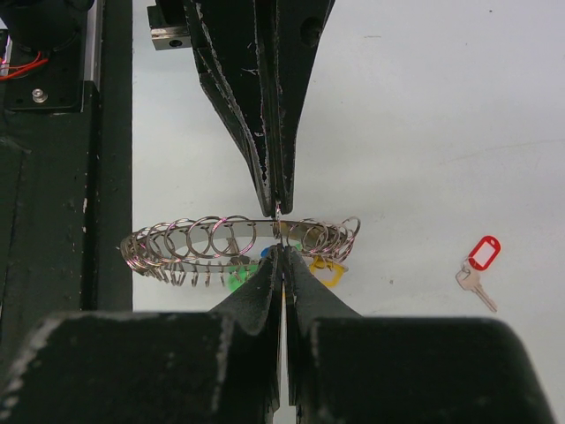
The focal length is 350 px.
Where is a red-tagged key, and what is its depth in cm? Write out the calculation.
Pixel: (481, 256)
Endpoints: (476, 246), (493, 259)
Size in the image = sqrt((493 - 476)**2 + (259 - 246)**2) = 21 px
Physical size ~ 2.2 cm
Depth = focal length * physical size / size in the image = 350 * 2.2 / 21 = 36.7 cm
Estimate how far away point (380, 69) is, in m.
0.454
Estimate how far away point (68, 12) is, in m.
0.374
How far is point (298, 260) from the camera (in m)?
0.123
